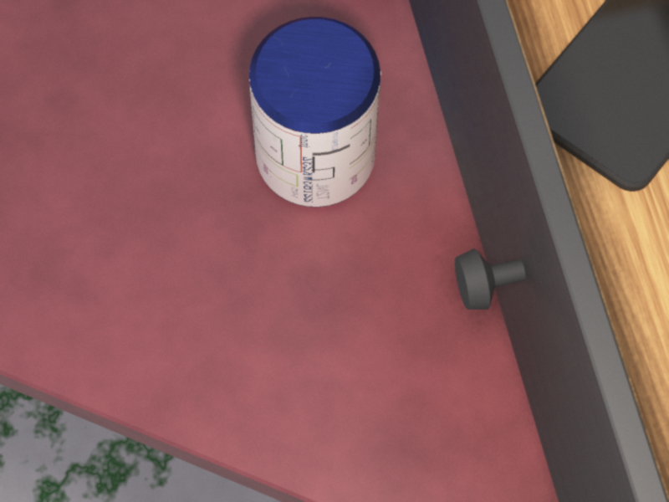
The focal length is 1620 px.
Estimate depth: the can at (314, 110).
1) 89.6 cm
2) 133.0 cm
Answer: 1
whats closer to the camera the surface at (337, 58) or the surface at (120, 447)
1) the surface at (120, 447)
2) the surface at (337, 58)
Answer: 2
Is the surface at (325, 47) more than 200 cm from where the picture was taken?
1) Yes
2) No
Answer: 2
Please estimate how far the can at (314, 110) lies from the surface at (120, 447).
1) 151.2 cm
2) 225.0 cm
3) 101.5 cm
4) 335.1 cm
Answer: 3
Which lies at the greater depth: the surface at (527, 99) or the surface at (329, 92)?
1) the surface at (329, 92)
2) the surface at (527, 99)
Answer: 1
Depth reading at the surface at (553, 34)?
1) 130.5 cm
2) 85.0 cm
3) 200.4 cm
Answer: 2
